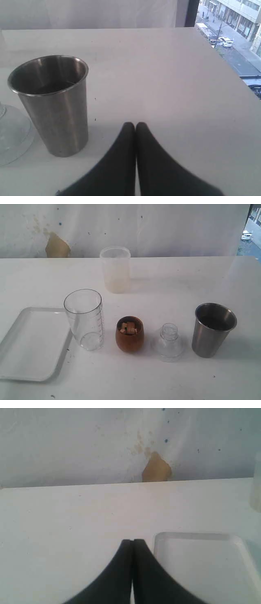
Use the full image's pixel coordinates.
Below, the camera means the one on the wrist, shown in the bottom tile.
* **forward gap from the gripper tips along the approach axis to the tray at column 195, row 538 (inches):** 10.2
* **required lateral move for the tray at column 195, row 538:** right
